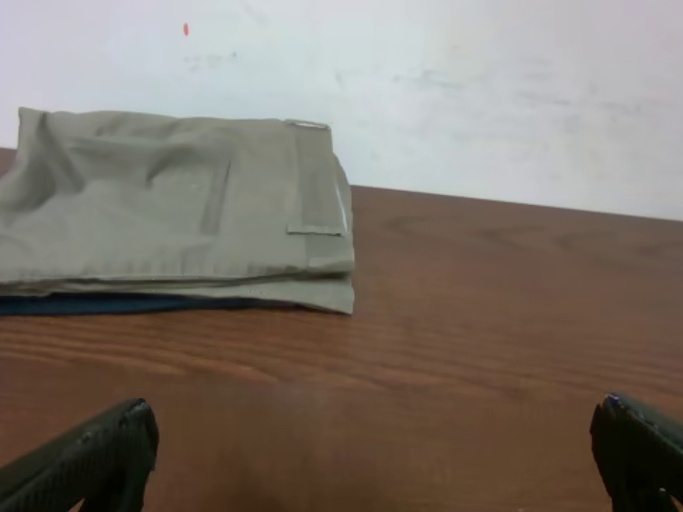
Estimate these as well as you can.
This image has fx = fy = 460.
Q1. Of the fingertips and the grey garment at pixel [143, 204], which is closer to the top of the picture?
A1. The grey garment at pixel [143, 204].

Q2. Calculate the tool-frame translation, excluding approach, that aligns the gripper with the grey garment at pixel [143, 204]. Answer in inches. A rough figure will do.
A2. 7 inches to the left and 2 inches down.

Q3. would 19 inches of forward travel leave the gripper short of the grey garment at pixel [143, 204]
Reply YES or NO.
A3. NO.

